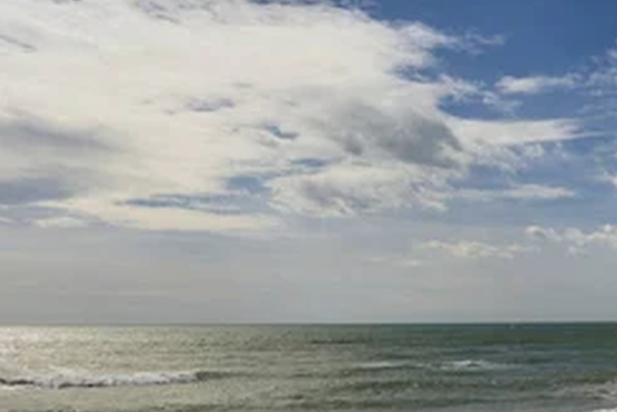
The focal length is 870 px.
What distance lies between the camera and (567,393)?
3765 centimetres

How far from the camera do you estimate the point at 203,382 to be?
165 ft

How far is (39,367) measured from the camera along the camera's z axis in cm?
7013

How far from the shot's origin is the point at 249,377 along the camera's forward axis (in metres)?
53.2

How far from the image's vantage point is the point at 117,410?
118 feet

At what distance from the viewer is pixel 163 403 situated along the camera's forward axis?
3852 cm

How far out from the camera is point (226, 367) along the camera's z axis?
6441 centimetres

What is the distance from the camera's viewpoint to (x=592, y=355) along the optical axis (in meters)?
75.8

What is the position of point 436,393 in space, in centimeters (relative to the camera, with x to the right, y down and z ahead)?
(588, 856, 3969)

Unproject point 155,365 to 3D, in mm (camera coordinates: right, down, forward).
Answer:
(-11348, 12395, 72015)

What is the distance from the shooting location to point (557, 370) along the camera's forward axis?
5451 cm

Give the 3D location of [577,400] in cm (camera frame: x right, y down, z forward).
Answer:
(1077, 789, 3403)
